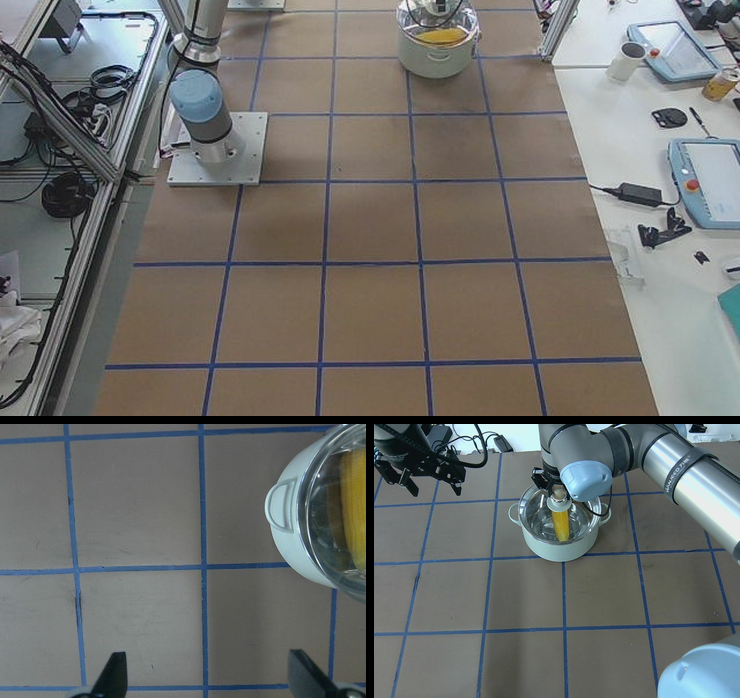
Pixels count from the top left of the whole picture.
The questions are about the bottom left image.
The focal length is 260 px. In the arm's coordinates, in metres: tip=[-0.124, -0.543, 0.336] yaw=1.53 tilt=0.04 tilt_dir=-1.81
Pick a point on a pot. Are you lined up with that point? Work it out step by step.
Pot: at (286, 549)
Where the gripper would land: (197, 575)
Offset right in the picture ≈ 0.140 m
Offset up in the picture ≈ 0.051 m
Picture right, in the arm's axes = (cos(yaw), sin(yaw)) = (cos(1.53), sin(1.53)) = (0.041, 0.999)
Picture up, in the arm's axes = (-sin(yaw), cos(yaw)) = (-0.999, 0.041)
Move = offset right × picture right + offset up × picture up = 0.140 × (0.041, 0.999) + 0.051 × (-0.999, 0.041) = (-0.045, 0.142) m
Target = tip + move = (-0.124, -0.543) + (-0.045, 0.142) = (-0.169, -0.401) m
Length of the move = √((-0.045)² + 0.142²) = 0.149 m
Lined up (within 0.02 m)? 0.149 ≥ 0.02, so no
